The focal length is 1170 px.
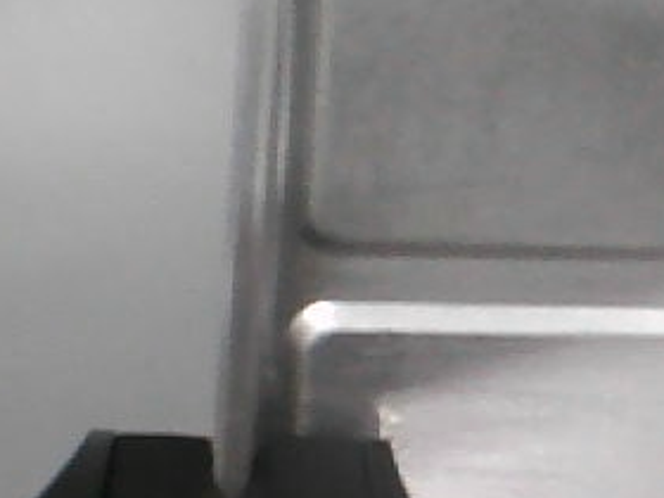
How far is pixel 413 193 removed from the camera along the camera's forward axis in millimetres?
136

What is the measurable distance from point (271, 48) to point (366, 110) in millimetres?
16

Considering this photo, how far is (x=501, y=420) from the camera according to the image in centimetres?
13.9

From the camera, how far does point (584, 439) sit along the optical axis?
0.14 meters

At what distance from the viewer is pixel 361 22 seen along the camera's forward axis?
0.13 m

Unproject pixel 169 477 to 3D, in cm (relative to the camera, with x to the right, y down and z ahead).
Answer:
(-1.5, 2.1, 10.8)

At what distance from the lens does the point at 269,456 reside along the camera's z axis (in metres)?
0.11

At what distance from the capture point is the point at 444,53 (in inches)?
5.23

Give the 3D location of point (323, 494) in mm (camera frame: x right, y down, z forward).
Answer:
(-1, 22, 103)

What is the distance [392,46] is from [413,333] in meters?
0.03

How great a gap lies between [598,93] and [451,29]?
18 millimetres

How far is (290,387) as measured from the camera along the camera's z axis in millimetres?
136

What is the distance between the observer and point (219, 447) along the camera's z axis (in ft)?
0.38

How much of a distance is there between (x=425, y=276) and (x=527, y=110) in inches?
0.87

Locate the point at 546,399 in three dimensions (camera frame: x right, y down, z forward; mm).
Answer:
(25, 17, 138)

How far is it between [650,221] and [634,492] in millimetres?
32

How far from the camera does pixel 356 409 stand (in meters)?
0.14

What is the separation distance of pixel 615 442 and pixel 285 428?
0.04 m
